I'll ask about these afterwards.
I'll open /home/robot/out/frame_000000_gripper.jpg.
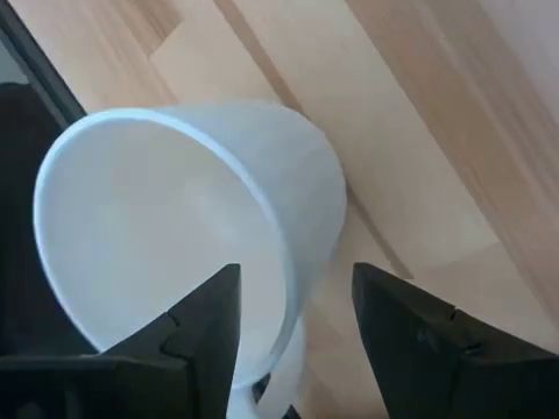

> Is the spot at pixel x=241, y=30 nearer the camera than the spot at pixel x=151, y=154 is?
no
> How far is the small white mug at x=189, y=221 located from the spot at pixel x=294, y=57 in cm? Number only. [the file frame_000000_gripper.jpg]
8.3
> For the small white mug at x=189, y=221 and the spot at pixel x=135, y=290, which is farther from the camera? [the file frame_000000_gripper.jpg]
small white mug at x=189, y=221
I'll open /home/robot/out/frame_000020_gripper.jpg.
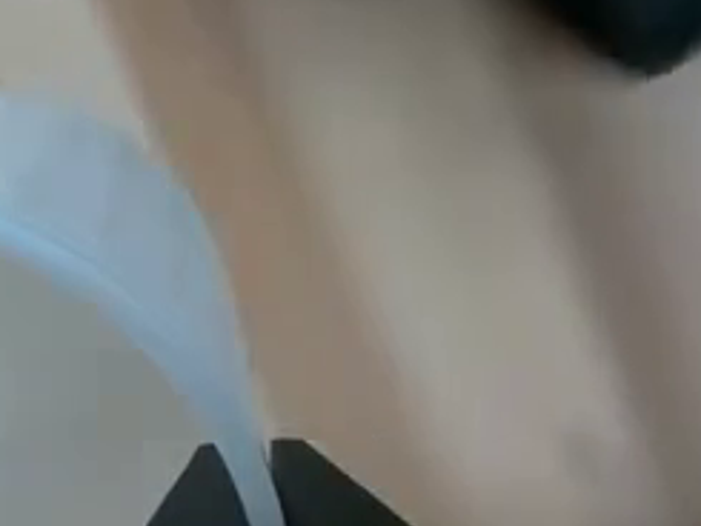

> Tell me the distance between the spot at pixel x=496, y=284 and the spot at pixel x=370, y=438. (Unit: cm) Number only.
5.6
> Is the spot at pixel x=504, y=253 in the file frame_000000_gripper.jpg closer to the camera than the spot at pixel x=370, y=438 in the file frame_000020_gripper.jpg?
yes
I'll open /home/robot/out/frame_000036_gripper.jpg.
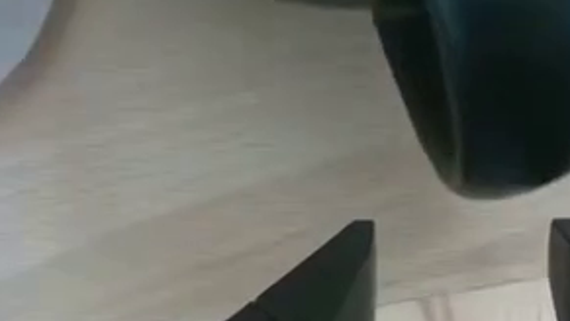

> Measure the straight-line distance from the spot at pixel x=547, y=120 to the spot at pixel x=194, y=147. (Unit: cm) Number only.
10.4
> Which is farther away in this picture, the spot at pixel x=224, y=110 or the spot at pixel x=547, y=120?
spot at pixel x=224, y=110
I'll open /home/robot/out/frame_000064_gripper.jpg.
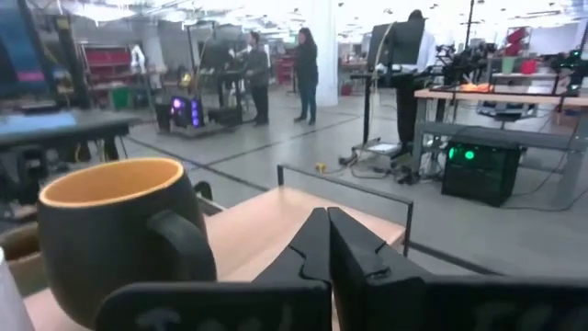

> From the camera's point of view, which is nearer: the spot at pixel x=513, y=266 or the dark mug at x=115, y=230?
dark mug at x=115, y=230
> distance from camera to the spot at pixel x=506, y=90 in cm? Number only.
248.6
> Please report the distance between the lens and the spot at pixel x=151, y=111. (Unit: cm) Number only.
526.7
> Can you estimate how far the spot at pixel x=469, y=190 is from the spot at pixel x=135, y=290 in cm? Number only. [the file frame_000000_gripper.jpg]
13.4
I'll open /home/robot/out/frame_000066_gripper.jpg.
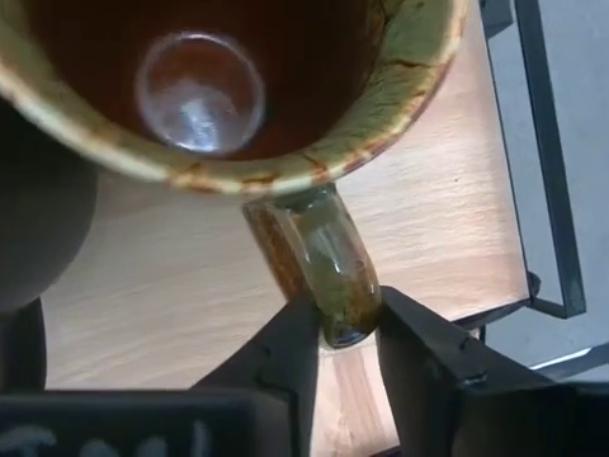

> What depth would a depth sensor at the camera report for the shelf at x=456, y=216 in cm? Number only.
21.1
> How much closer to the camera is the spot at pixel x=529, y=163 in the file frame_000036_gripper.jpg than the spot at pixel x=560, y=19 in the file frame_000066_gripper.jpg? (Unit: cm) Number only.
126.4
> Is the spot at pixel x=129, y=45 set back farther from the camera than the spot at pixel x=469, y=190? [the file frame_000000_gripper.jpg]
yes
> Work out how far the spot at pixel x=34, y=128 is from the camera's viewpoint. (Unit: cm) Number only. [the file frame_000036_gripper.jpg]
16.0
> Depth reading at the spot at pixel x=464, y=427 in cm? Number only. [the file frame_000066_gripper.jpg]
6.0
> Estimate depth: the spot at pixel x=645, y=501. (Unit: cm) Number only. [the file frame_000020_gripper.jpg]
27.4
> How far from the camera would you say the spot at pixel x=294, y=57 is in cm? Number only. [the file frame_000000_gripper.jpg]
16.2
